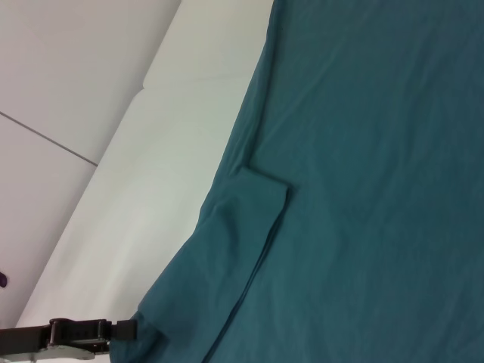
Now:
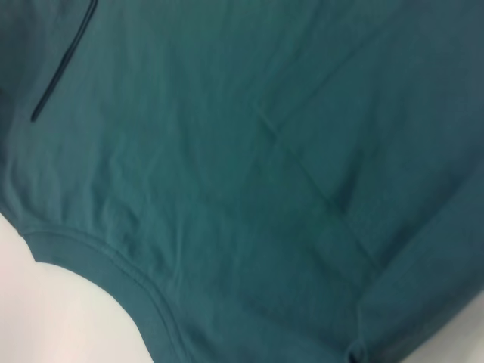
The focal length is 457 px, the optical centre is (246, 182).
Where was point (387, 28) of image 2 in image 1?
out of view
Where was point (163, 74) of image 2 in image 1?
[311, 346]
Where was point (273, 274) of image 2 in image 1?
out of view
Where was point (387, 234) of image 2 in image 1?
out of view
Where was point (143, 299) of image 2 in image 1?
out of view
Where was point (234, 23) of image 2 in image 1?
[379, 315]
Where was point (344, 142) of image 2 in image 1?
out of view
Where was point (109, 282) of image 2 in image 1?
out of view
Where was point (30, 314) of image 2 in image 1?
out of view
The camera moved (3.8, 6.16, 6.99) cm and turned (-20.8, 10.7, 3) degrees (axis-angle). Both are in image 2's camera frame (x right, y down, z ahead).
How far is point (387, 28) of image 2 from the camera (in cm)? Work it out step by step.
In image 1: out of view, so can't triangulate
Depth ≈ 22.1 cm
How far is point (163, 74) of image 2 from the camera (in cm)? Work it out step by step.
In image 1: (311, 346)
Lens distortion: small
With the camera's turn undone = (311, 346) rotated by (20.8, -10.7, -3) degrees = (227, 171)
Shift in y = 171 − 74 = 97 px
Pixels from centre = 171 − 182 = -11 px
Depth = (focal length × move down − pixels from centre × move ahead) ÷ shift = (457 × 6.16 − (-11) × 6.99) ÷ 97 = (2815.12 − (-76.89)) ÷ 97 = 2892.01 ÷ 97 = 29.8 cm
